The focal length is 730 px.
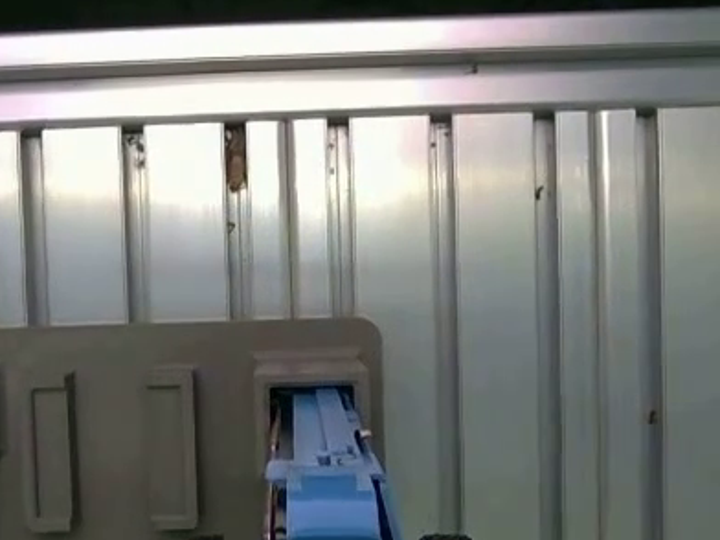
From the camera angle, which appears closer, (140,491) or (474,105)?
(140,491)

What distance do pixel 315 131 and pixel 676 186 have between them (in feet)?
0.47

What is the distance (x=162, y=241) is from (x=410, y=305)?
10.0 cm

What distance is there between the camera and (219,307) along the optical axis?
0.28 m

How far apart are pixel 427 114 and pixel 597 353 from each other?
115 mm

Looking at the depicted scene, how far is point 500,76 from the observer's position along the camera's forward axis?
29.2 centimetres

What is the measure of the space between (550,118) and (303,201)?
0.10 m

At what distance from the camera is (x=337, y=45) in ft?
0.93

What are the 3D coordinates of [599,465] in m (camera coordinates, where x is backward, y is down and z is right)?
(-0.298, 0.078, 0.094)

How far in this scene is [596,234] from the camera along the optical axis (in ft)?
0.97

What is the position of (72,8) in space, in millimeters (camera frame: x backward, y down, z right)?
(-1086, -404, -442)

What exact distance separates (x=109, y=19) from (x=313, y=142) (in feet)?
3.12

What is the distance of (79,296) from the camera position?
0.903ft

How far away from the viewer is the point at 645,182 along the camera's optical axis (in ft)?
0.98

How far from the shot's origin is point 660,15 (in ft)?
0.97

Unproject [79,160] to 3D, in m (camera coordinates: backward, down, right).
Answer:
(-0.275, -0.043, -0.109)

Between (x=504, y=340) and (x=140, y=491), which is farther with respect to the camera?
(x=504, y=340)

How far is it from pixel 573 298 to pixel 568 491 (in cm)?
7.6

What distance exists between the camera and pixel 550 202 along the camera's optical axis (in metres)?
0.30

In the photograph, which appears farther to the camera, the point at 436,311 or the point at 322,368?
the point at 436,311

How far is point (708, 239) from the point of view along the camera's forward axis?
0.30 metres
